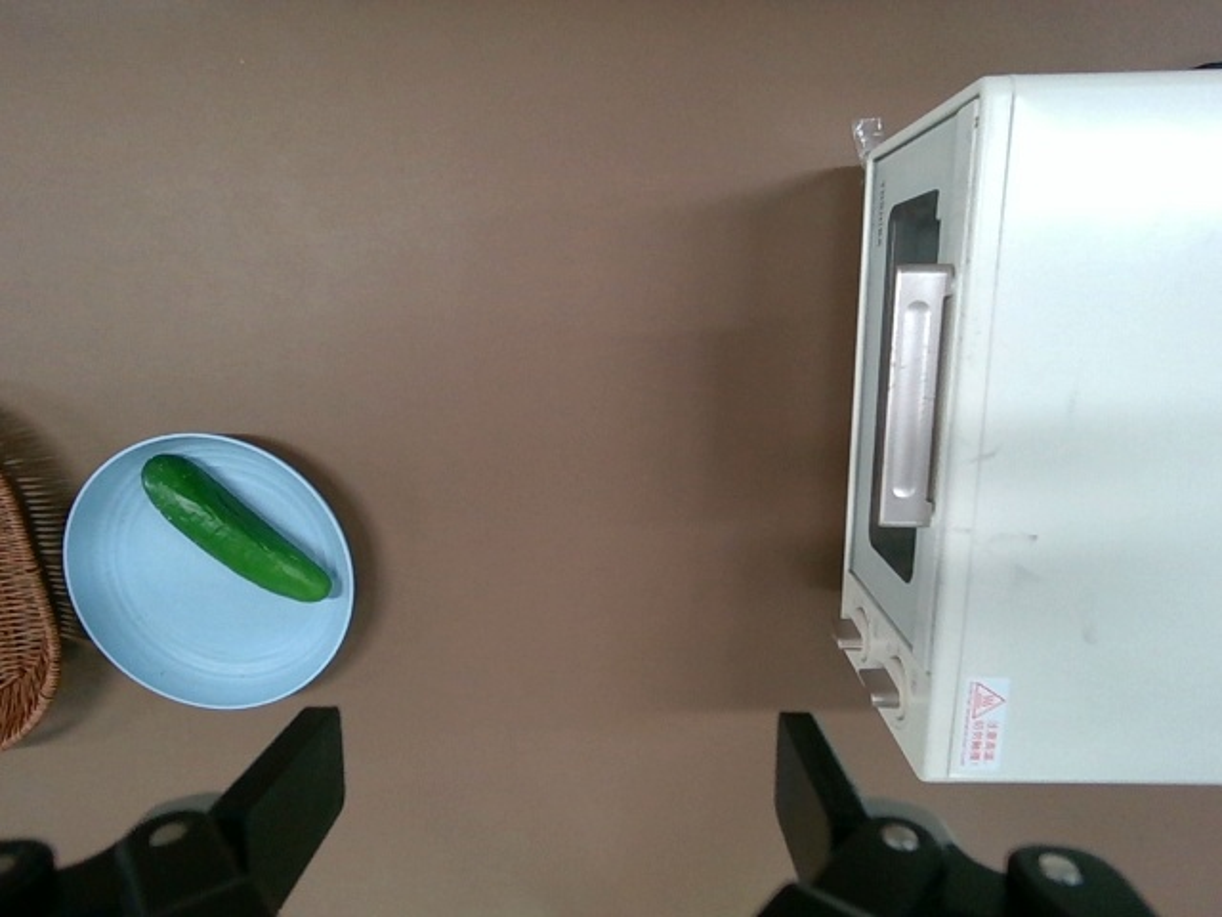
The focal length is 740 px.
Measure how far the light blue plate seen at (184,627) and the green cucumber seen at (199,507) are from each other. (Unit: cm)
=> 12
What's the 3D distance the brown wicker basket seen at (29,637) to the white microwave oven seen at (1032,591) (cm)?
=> 71
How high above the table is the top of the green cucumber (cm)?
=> 4
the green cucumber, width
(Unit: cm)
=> 4
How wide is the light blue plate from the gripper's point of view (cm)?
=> 23
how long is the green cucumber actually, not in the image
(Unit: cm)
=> 16
